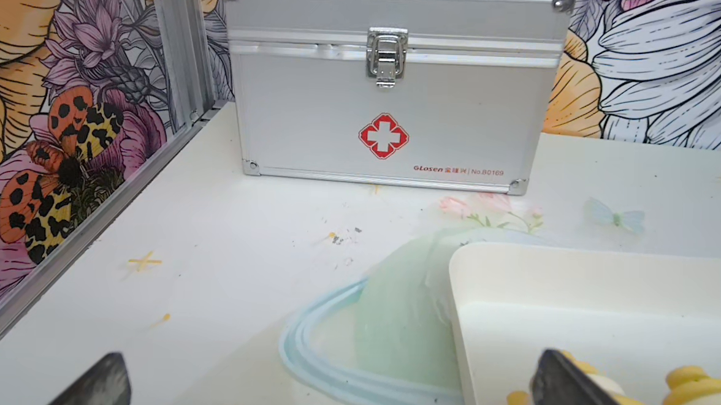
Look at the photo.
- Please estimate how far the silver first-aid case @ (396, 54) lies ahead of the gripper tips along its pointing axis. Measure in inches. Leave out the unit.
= 9.2
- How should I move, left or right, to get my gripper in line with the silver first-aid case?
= right
